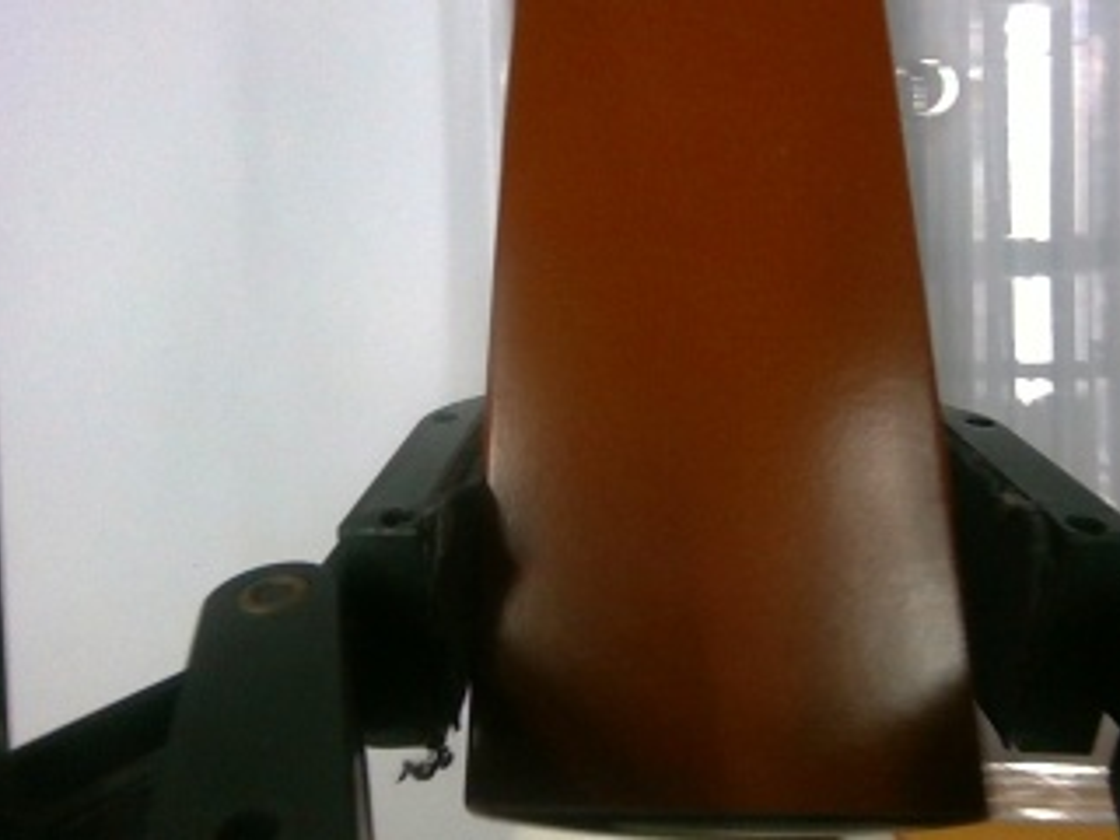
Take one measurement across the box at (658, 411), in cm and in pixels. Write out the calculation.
Physical span ≈ 4.9 cm
Edge pixels: (488, 411), (936, 411)
Span in the image = 936 − 488 = 448 px
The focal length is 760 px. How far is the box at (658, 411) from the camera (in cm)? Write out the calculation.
Distance = focal length × physical span / span in the image = 760 × 4.9 / 448 = 8.3 cm
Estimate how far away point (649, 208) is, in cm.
8.6
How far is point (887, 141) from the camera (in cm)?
8.7
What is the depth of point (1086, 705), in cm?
7.5
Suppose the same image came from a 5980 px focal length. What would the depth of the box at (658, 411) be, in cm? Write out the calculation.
Distance = focal length × physical span / span in the image = 5980 × 4.9 / 448 = 65.4 cm
